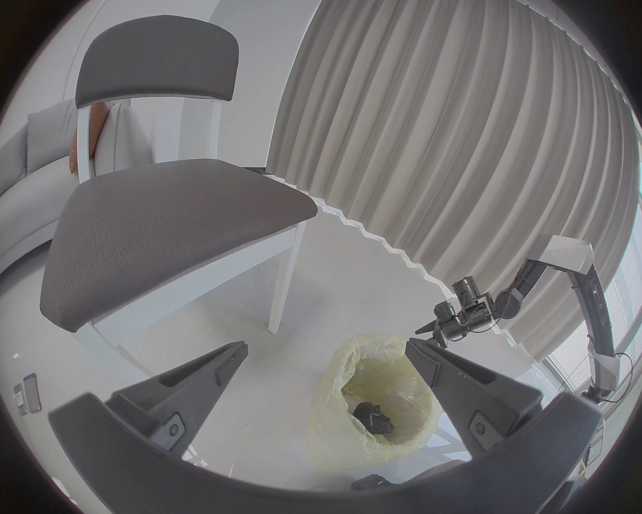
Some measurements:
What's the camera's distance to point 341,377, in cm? 26.8 cm.
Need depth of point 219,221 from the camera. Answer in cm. 17.1 cm.
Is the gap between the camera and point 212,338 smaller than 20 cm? No.
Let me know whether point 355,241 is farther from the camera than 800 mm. Yes.
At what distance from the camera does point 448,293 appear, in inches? 43.7 in.
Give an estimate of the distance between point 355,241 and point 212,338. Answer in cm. 107.4 cm.
